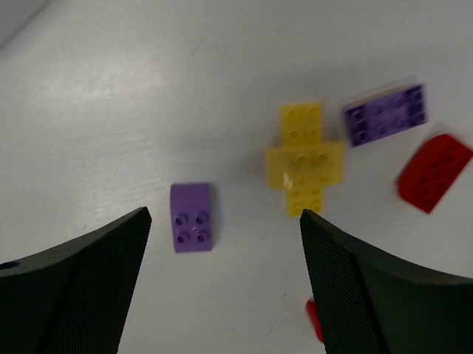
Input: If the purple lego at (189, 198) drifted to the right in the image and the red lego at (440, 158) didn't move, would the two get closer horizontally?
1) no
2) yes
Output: 2
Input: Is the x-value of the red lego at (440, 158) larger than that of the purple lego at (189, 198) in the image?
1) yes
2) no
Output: 1
